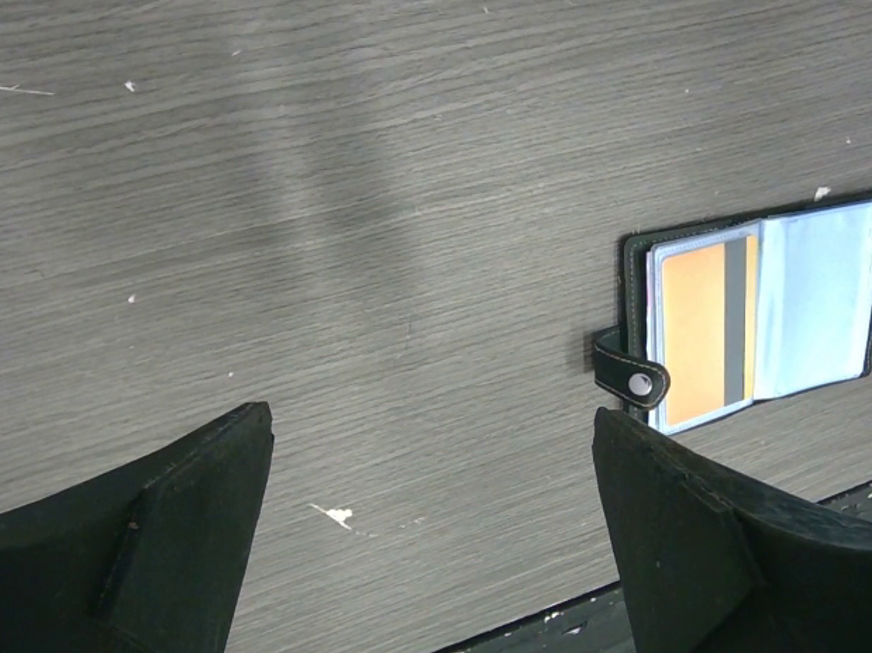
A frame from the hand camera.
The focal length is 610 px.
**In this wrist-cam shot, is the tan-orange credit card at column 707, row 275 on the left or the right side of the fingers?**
For the tan-orange credit card, it's right.

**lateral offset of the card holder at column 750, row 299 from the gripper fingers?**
15.4 centimetres to the right, more or less.

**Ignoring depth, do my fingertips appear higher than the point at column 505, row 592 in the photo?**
Yes.

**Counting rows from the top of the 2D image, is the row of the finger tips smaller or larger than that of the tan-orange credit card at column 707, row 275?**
The row number is larger for the finger tips.

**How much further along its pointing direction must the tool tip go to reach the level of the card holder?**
Approximately 12.1 centimetres.

